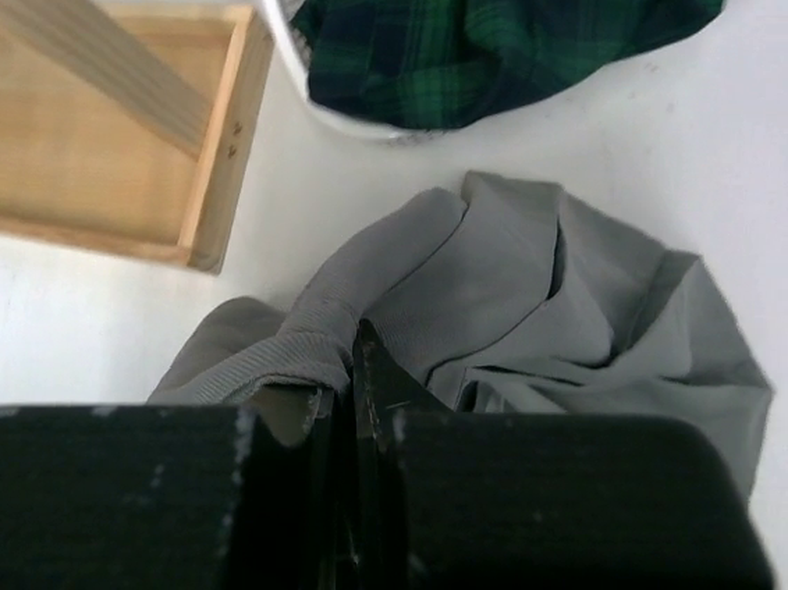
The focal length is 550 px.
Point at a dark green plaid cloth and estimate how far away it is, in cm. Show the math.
Pixel: (440, 25)
Edges: (294, 25), (705, 25)
Apparent size = 705 − 294 = 411 px
Physical size ≈ 28.7 cm
Distance = focal length × physical size / apparent size = 550 × 28.7 / 411 = 38.4 cm
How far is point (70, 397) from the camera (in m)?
0.52
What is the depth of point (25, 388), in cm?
53.4
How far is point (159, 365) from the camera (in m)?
0.50
